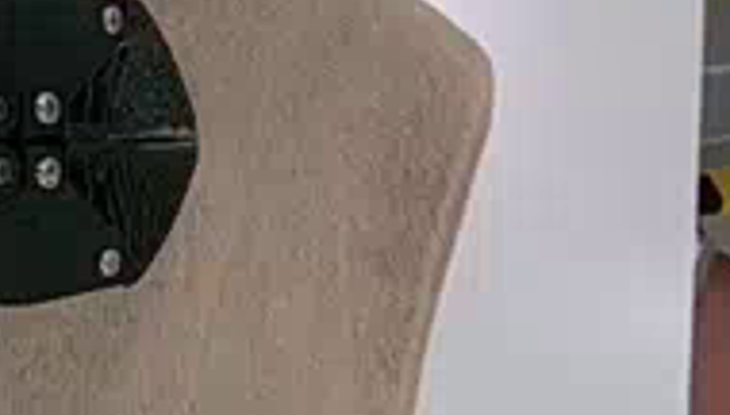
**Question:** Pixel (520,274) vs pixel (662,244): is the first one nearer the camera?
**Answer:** yes

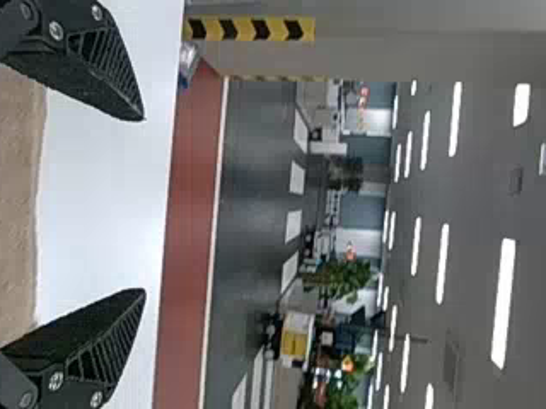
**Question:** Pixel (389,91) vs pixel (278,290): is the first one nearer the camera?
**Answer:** no

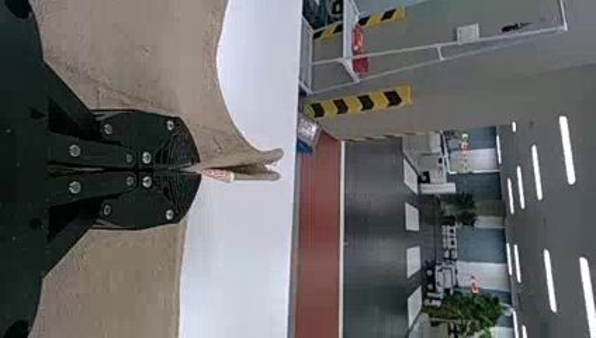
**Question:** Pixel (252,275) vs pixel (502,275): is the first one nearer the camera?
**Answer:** yes

